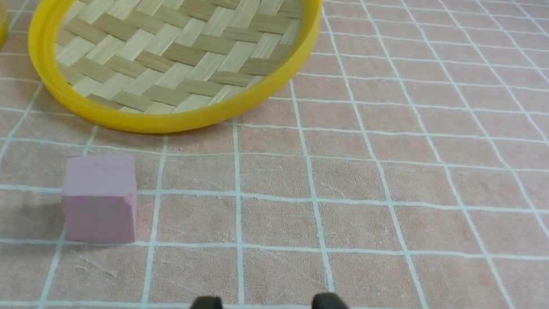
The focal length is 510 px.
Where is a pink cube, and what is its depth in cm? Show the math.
Location: (99, 181)
Edges: (99, 155), (99, 243)
Apparent size = 243 - 155 = 88 px
Real size ≈ 4.7 cm
Distance from the camera = focal length * real size / apparent size = 510 * 4.7 / 88 = 27.2 cm
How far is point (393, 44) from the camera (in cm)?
48.7
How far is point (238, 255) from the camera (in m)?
0.281
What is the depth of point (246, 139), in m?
0.358
